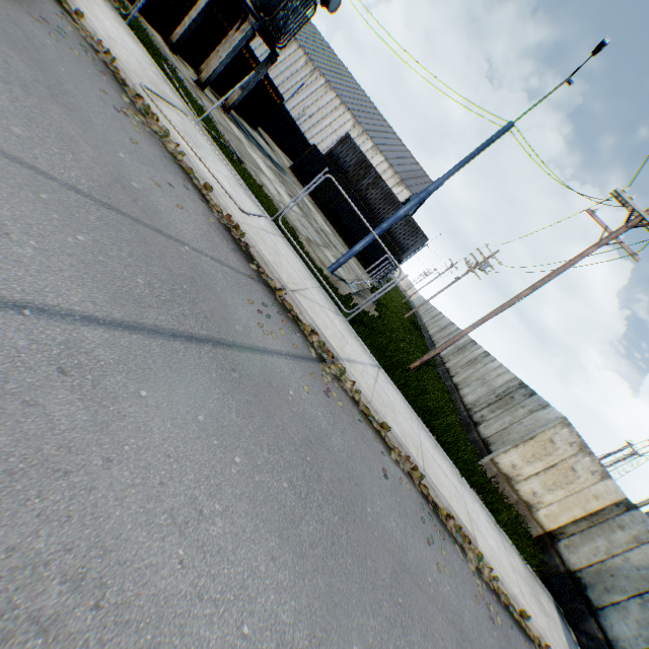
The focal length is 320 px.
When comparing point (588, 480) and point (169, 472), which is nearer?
point (169, 472)

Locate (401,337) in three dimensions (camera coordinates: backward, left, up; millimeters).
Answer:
(-17469, -4122, -682)

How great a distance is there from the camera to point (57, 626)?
154cm

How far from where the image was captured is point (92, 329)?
2.68 metres

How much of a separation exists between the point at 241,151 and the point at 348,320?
8.74 m

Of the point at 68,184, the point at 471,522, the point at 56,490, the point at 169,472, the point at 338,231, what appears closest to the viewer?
the point at 56,490

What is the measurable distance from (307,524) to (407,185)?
56661 millimetres

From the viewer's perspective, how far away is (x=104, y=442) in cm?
221

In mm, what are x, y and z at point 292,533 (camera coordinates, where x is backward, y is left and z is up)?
(-3092, 304, -1995)

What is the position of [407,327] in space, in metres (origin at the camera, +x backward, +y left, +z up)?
(-25.86, -6.59, -0.20)

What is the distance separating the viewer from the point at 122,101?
637cm

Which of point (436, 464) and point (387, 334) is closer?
point (436, 464)

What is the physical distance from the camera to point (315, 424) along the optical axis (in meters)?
4.77

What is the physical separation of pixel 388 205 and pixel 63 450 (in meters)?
30.9

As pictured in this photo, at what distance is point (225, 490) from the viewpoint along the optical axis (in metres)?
2.78

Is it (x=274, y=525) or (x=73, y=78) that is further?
(x=73, y=78)

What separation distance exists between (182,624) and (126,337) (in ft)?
7.06

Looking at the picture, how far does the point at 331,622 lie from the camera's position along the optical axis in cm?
283

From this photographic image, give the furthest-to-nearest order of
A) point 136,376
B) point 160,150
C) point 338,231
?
point 338,231 > point 160,150 > point 136,376

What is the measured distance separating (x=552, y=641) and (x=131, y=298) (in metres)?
10.4

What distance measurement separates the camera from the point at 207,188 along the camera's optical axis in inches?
277

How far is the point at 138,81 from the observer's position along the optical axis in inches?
291

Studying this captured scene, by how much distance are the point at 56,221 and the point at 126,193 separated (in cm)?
157
